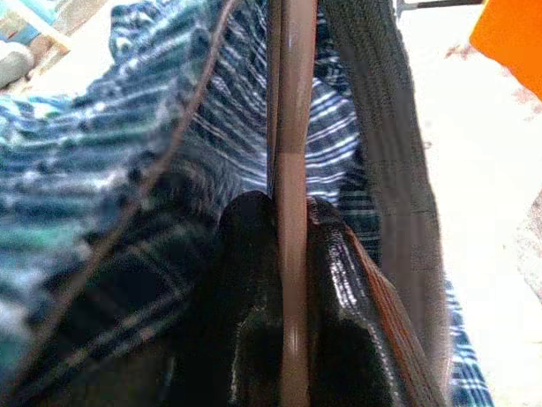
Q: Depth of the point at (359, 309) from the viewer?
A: Looks like 59 millimeters.
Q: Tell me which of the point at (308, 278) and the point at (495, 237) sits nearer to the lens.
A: The point at (308, 278) is closest.
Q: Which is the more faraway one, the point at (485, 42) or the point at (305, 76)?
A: I'd go with the point at (485, 42).
